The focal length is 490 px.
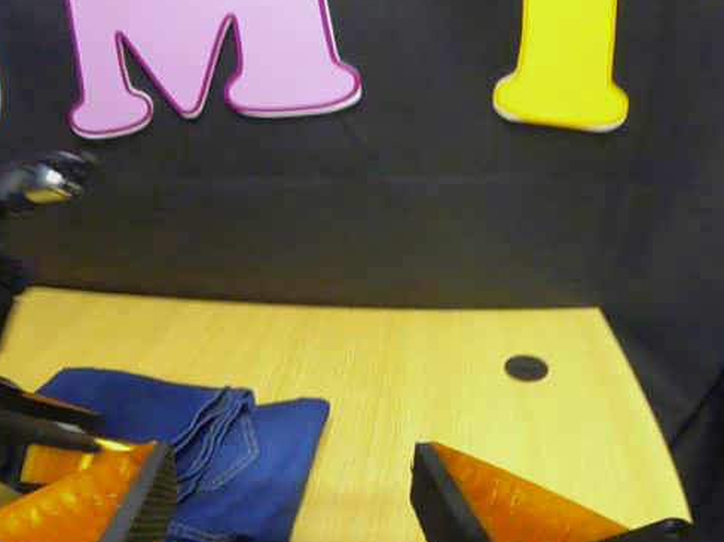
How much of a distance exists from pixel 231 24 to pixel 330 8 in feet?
0.36

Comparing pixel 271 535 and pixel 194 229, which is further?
pixel 194 229

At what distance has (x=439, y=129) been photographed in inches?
19.69

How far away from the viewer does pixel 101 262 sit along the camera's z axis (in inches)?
25.83

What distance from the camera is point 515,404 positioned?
47.6cm

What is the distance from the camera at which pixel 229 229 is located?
0.60m

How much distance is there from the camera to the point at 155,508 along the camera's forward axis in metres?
0.11

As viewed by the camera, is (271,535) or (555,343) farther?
(555,343)

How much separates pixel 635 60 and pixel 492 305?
1.344 ft

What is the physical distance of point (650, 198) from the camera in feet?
1.73

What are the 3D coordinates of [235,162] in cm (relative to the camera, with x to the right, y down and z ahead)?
(-14.6, -14.6, 53.3)

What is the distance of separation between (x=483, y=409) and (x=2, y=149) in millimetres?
738

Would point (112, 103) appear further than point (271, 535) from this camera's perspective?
Yes

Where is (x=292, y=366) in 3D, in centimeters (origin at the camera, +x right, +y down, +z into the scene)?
(-8.2, 13.1, 56.0)

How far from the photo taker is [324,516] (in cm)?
35.7

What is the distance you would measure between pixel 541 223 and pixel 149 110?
49.9 centimetres

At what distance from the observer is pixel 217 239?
611 mm

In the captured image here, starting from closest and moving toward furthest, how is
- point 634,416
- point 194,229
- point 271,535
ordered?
point 271,535, point 634,416, point 194,229

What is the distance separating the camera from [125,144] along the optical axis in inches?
20.47

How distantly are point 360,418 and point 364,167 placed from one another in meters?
0.31

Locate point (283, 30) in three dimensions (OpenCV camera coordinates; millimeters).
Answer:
(-72, -286, 435)

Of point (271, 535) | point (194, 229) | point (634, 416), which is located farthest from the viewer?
point (194, 229)

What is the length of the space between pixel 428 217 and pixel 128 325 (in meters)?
0.47
